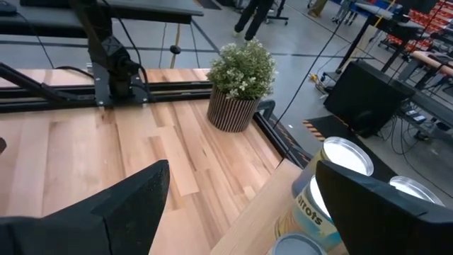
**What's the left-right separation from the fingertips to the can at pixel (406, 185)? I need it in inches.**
right: 8.5 inches

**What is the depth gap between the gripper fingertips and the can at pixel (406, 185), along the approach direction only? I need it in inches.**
~5.7 inches

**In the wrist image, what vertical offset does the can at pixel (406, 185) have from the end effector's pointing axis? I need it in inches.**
down: 4.3 inches

